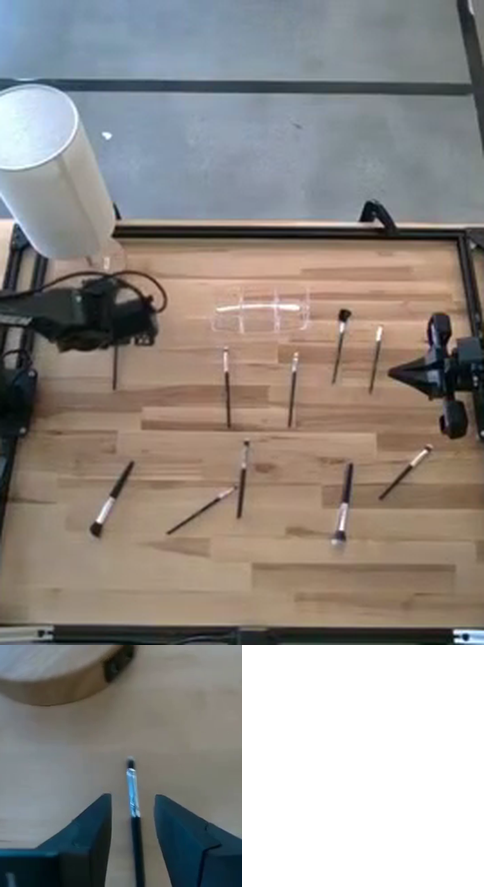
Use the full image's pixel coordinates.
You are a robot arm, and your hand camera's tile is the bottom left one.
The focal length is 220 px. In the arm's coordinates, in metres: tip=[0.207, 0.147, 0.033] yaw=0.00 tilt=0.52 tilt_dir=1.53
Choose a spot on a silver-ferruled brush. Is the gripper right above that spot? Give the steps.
Silver-ferruled brush: at (133, 789)
Going straight down, the gripper lands at: (130, 806)
Error right in the image: about 0.002 m
Error up in the image: about 0.011 m
Image right, in the arm's axes = (cos(yaw), sin(yaw)) = (cos(0.00), sin(0.00)) = (1.000, 0.000)
Image up, in the arm's axes = (-sin(yaw), cos(yaw)) = (0.000, 1.000)
Move = error right * image right + error up * image up = 0.002 * (1.000, 0.000) + 0.011 * (0.000, 1.000) = (0.002, 0.011) m
Goal = tip + move = (0.207, 0.147) + (0.002, 0.011) = (0.209, 0.158) m
Distance to move = sqrt(0.002^2 + 0.011^2) = 0.011 m
Lined up (within 0.02 m)? 0.011 < 0.02, so yes
